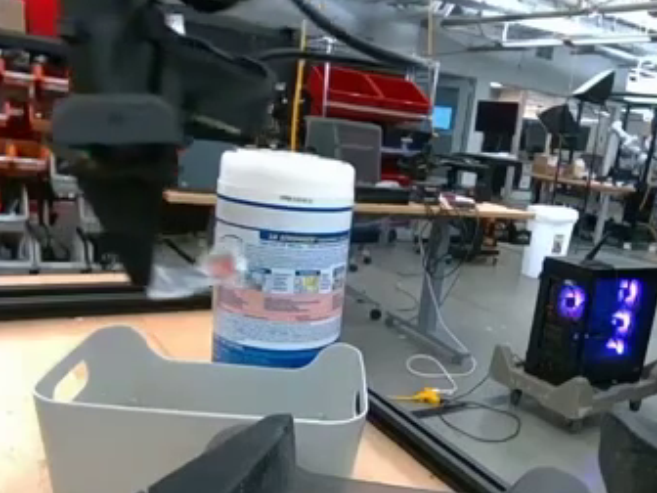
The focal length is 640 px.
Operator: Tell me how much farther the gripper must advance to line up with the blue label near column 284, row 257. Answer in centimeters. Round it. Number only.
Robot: 38
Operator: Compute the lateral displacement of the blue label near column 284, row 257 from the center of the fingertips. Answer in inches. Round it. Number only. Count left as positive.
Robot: 3
